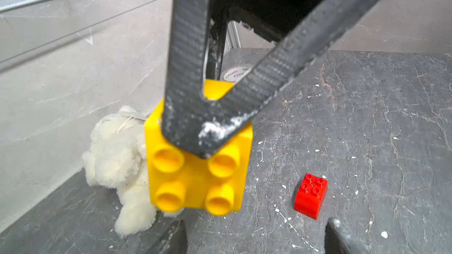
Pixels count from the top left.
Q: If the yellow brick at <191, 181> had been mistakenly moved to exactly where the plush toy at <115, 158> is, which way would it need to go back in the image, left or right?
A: Right.
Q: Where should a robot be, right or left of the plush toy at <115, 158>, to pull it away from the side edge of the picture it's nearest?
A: Right.
